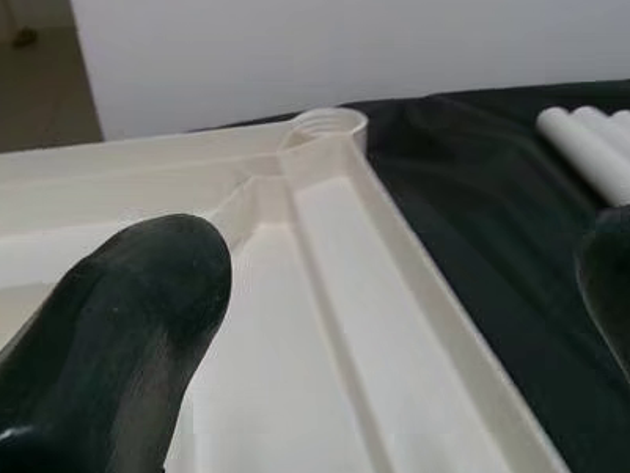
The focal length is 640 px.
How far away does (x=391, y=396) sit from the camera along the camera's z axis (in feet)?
0.852

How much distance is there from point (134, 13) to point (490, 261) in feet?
1.158

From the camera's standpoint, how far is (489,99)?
23.24 inches

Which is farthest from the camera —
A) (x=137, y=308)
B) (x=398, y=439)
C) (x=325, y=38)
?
(x=325, y=38)

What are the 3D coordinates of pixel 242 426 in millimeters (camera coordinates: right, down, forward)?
(-27, 73, 254)

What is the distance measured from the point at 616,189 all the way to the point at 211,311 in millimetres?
387

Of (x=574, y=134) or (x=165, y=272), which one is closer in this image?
(x=165, y=272)

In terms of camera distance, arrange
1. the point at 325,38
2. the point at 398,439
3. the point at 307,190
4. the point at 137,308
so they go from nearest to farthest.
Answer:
the point at 137,308
the point at 398,439
the point at 307,190
the point at 325,38

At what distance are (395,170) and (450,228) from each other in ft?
0.315

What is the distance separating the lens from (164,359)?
7.8 centimetres

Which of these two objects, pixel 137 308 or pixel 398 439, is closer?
pixel 137 308

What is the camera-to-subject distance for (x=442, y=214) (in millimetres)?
414

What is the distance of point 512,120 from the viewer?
545 millimetres

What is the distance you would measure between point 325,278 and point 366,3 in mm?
315

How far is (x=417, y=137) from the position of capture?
525 mm

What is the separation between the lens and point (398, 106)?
1.845 ft

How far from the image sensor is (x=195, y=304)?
0.086 meters

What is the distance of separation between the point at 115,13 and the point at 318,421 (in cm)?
39.9

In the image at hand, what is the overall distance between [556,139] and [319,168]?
0.644 ft

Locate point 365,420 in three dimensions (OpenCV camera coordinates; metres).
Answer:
(0.020, 0.071, 0.253)

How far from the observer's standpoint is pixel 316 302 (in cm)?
32.9

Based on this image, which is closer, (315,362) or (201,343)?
(201,343)

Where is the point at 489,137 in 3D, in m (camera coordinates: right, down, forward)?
(0.144, -0.082, 0.517)
